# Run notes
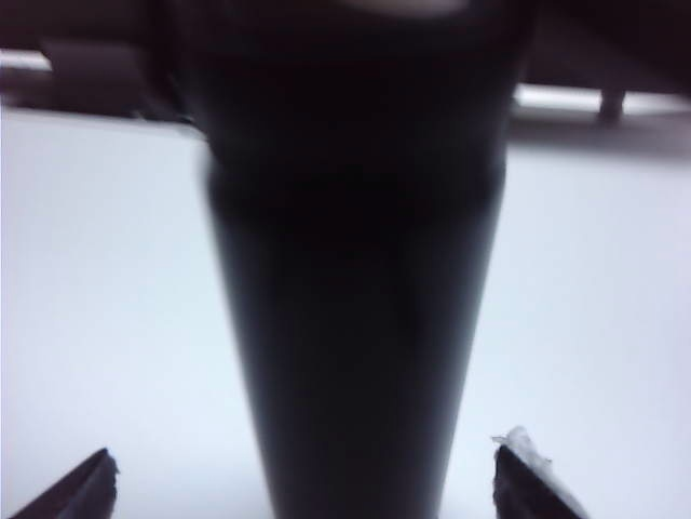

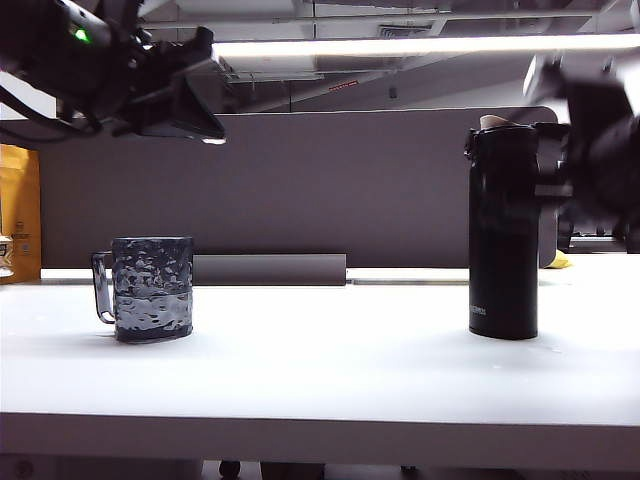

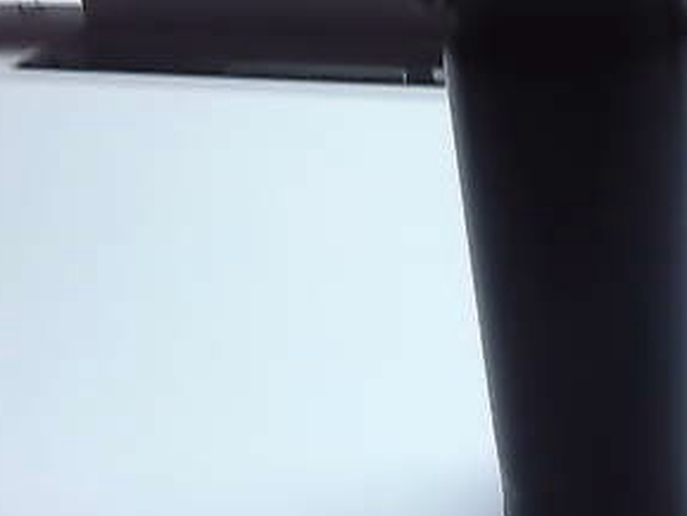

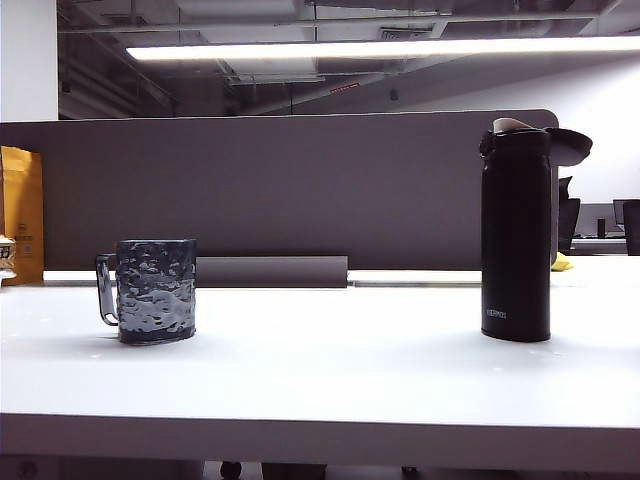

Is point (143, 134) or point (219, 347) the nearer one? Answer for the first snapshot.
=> point (219, 347)
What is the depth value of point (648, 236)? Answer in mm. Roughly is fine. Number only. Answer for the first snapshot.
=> 353
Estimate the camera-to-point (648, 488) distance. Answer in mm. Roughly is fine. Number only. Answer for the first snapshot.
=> 209
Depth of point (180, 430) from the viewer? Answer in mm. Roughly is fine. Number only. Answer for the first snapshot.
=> 238
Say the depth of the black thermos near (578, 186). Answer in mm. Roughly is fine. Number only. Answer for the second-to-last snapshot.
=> 256
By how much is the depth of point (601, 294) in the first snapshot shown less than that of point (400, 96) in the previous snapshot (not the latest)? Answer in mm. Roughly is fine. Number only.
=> 376
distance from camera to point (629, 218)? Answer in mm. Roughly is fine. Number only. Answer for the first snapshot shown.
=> 372
